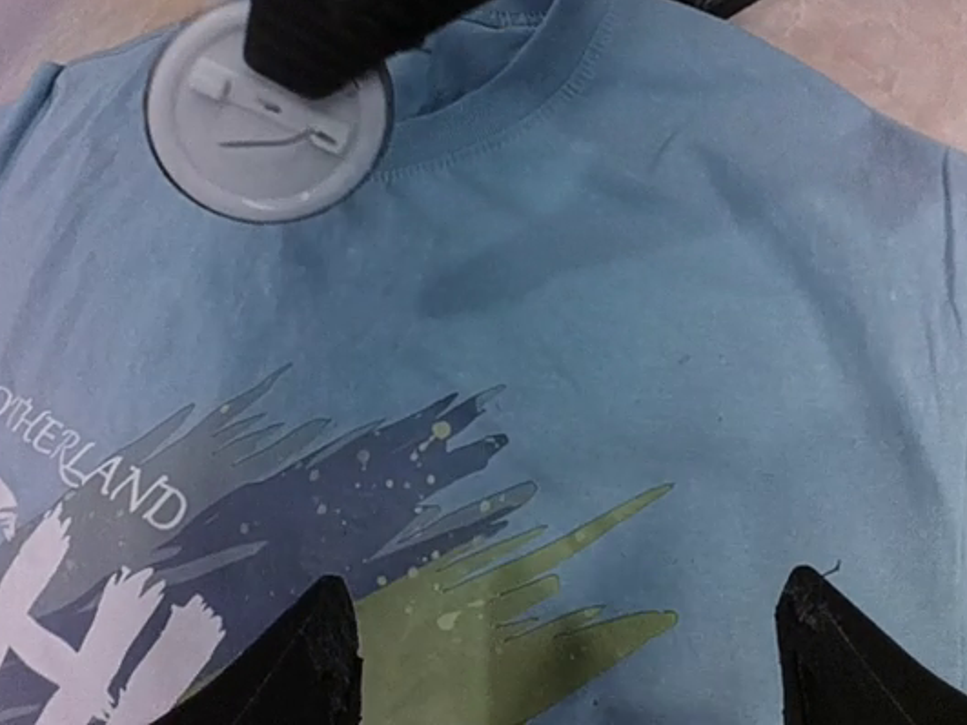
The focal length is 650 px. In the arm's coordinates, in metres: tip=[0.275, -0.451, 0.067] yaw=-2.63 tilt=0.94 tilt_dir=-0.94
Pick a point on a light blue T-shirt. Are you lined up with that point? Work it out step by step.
Light blue T-shirt: at (658, 332)
Spot straight below the gripper: (598, 602)
Offset right in the picture ≈ 0.017 m
Offset up in the picture ≈ 0.066 m
Picture right, in the arm's axes = (cos(yaw), sin(yaw)) = (cos(-2.63), sin(-2.63)) = (-0.872, -0.490)
Picture up, in the arm's axes = (-sin(yaw), cos(yaw)) = (0.490, -0.872)
Move = offset right · picture right + offset up · picture up = 0.017 · (-0.872, -0.490) + 0.066 · (0.490, -0.872) = (0.018, -0.066) m
Goal = tip + move = (0.275, -0.451) + (0.018, -0.066) = (0.293, -0.517) m
Length of the move = √(0.018² + (-0.066)²) = 0.068 m
Lined up (within 0.02 m)? 0.068 ≥ 0.02, so no
